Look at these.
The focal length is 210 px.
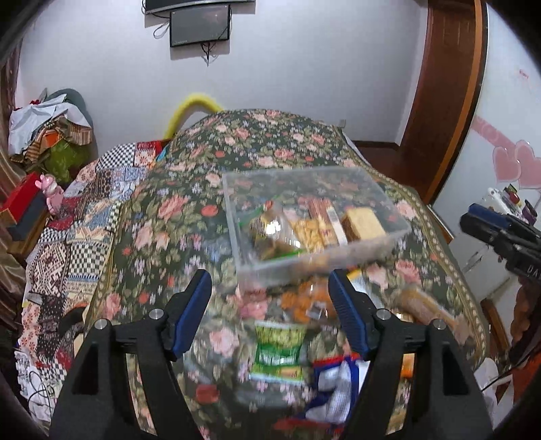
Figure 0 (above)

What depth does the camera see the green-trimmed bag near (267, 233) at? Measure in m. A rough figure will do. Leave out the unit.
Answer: 0.26
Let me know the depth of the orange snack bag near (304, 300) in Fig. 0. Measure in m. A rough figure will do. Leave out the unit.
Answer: 0.21
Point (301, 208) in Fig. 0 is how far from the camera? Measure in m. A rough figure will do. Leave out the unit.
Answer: 0.37
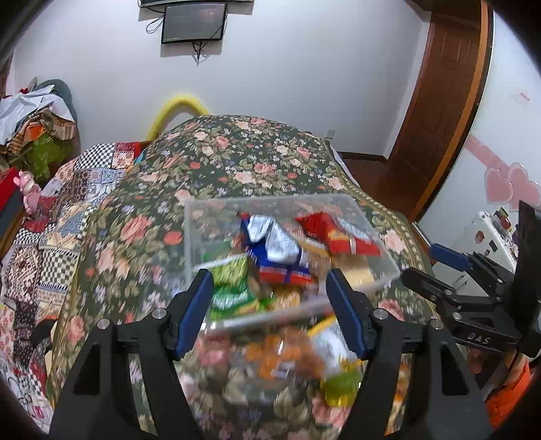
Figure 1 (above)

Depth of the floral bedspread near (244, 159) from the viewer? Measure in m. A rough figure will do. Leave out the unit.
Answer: 0.57
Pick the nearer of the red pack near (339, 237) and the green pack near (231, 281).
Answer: green pack
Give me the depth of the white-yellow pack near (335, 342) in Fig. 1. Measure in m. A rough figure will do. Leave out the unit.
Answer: 0.20
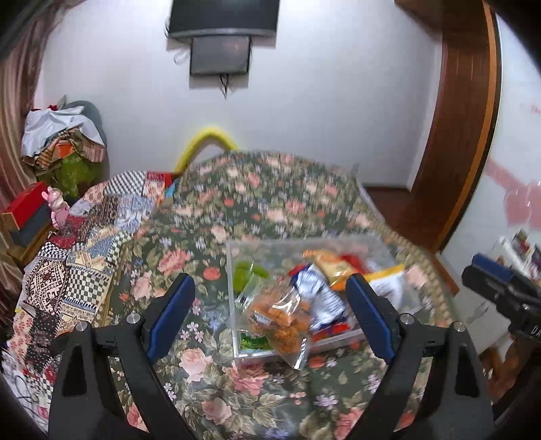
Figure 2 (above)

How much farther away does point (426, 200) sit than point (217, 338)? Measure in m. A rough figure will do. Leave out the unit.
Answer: 1.54
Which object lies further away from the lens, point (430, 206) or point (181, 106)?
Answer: point (430, 206)
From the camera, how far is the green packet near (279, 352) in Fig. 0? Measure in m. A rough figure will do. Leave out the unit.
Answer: 0.19
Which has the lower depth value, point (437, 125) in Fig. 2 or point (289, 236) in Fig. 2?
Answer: point (289, 236) in Fig. 2
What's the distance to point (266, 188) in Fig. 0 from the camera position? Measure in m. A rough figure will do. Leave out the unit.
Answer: 0.33
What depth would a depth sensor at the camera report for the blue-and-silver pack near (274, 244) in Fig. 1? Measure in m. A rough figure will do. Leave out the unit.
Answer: 0.20
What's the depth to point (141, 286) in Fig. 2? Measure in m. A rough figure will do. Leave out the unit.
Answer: 0.30
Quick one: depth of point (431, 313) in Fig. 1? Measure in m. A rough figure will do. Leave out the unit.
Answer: 0.26
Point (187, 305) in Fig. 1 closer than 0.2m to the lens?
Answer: yes
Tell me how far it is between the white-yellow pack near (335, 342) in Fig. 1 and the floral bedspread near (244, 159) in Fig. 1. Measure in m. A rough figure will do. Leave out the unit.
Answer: 0.51
